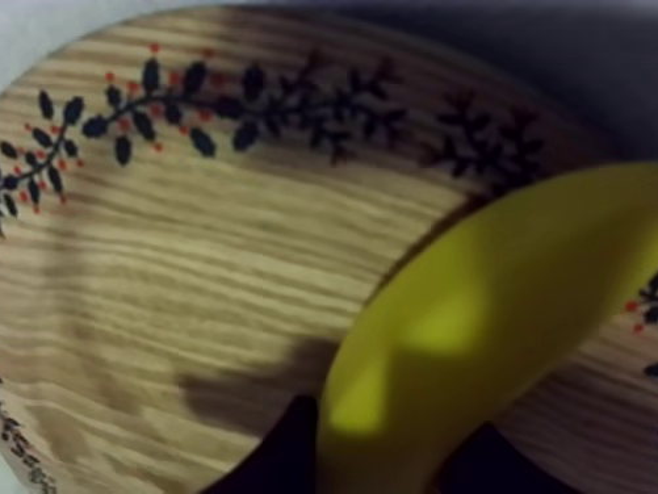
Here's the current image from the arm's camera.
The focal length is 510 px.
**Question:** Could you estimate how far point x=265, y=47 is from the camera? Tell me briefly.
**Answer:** The depth is 4.0 in.

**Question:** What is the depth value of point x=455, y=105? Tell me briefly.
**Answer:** Around 3.8 in.

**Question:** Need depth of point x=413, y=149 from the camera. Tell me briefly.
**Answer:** Approximately 4.1 in.

